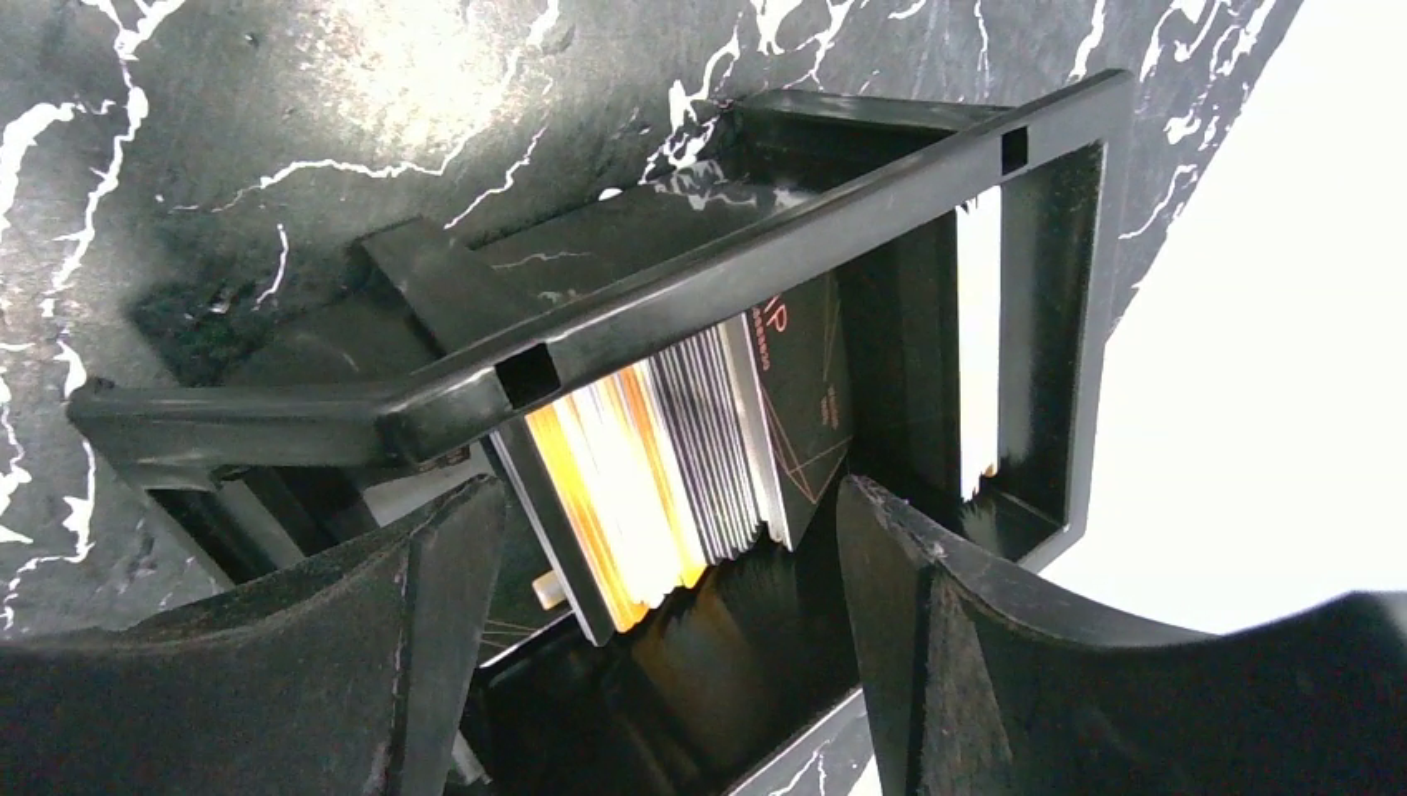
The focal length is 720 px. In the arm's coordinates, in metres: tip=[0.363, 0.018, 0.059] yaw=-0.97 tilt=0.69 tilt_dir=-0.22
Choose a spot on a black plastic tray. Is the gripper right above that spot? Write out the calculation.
Black plastic tray: at (729, 274)
Spot straight below the gripper: (630, 457)
Offset right in the picture ≈ -0.007 m (measured parallel to the ground, though from here the point appears right of the landing spot)
Offset up in the picture ≈ 0.053 m
Picture right, in the arm's axes = (cos(yaw), sin(yaw)) = (cos(-0.97), sin(-0.97)) = (0.565, -0.825)
Picture up, in the arm's axes = (-sin(yaw), cos(yaw)) = (0.825, 0.565)
Move = offset right * picture right + offset up * picture up = -0.007 * (0.565, -0.825) + 0.053 * (0.825, 0.565) = (0.040, 0.036) m
New position = tip + move = (0.363, 0.018) + (0.040, 0.036) = (0.403, 0.054) m
Length of the move = sqrt(0.040^2 + 0.036^2) = 0.054 m
Lined up (within 0.02 m)? 0.054 >= 0.02, so no
